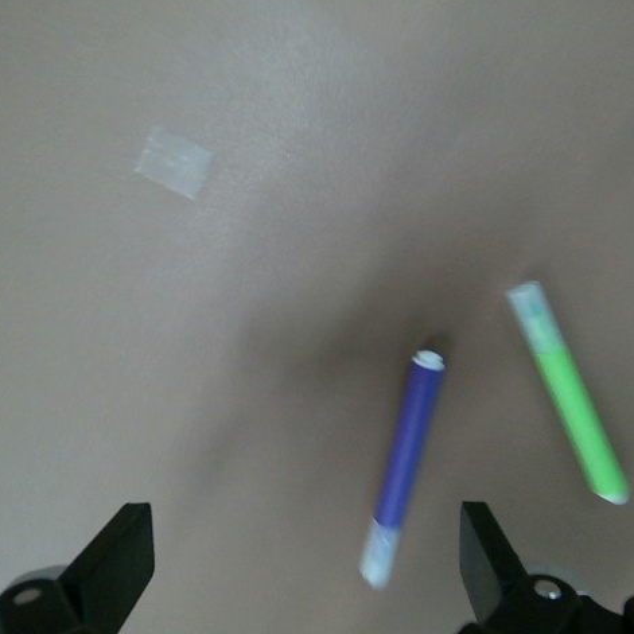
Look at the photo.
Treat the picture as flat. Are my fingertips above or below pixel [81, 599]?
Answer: Above
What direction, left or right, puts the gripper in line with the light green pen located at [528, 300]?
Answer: Right
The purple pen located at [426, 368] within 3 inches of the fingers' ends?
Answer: No
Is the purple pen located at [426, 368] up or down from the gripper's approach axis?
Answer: Up
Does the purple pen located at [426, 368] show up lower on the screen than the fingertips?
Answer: No
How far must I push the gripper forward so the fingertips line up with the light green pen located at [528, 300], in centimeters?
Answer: About 10.2 centimeters
